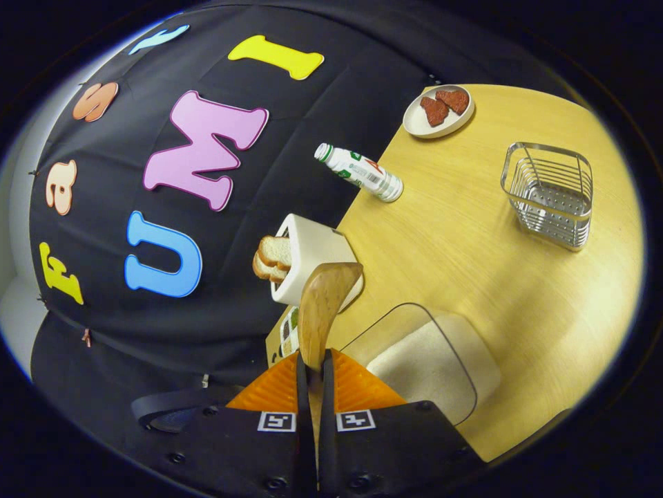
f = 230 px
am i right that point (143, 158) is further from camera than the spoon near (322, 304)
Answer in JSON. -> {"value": true}
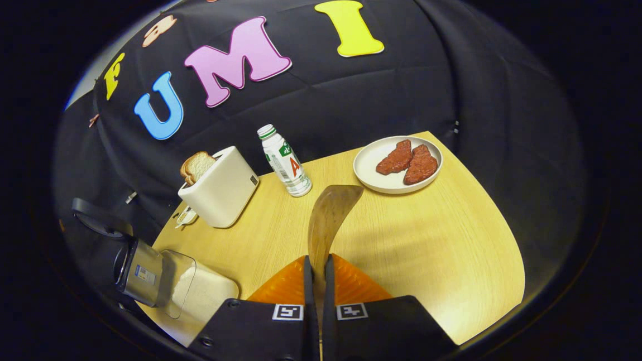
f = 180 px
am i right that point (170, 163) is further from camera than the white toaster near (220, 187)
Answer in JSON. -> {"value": true}
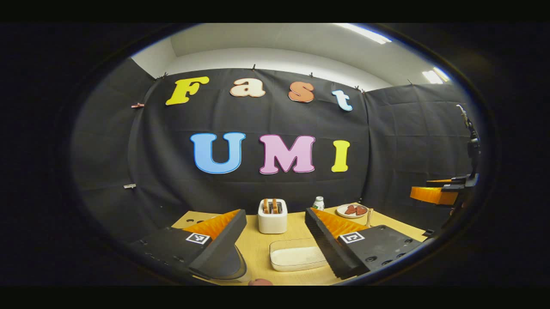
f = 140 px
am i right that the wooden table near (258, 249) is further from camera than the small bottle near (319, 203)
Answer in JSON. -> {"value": false}
